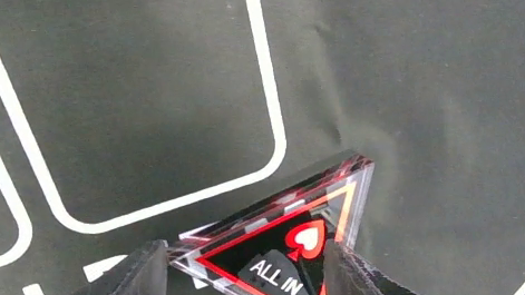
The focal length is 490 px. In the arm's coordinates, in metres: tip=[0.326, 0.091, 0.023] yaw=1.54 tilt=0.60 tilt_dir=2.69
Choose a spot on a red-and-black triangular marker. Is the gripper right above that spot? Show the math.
Red-and-black triangular marker: pixel (252, 254)
Spot straight below the gripper: (234, 265)
Offset right in the picture ≈ 0.006 m
Offset up in the picture ≈ 0.003 m
Picture right, in the arm's axes = (cos(yaw), sin(yaw)) = (cos(1.54), sin(1.54)) = (0.031, 1.000)
Picture up, in the arm's axes = (-sin(yaw), cos(yaw)) = (-1.000, 0.031)
Move = offset right × picture right + offset up × picture up = 0.006 × (0.031, 1.000) + 0.003 × (-1.000, 0.031) = (-0.003, 0.006) m
Goal = tip + move = (0.326, 0.091) + (-0.003, 0.006) = (0.323, 0.097) m
Distance to move = √((-0.003)² + 0.006²) = 0.007 m
Lined up (within 0.02 m)? 0.007 < 0.02, so yes
